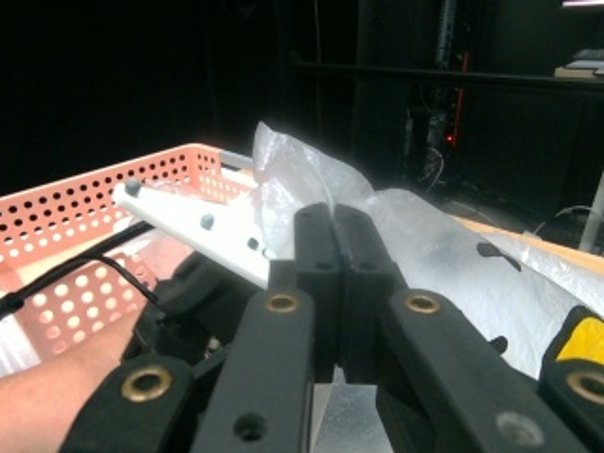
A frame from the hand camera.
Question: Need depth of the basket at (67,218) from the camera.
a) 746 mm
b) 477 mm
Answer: b) 477 mm

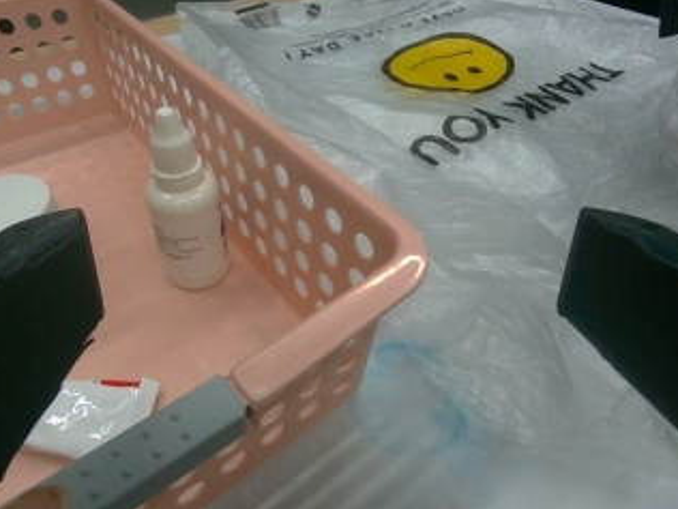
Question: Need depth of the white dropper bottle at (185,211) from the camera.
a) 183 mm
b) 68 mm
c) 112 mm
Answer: a) 183 mm

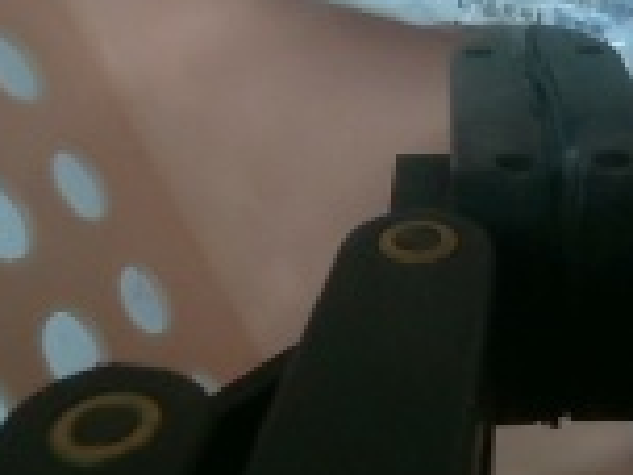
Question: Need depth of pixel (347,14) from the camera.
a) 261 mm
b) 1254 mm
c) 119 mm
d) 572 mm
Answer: c) 119 mm

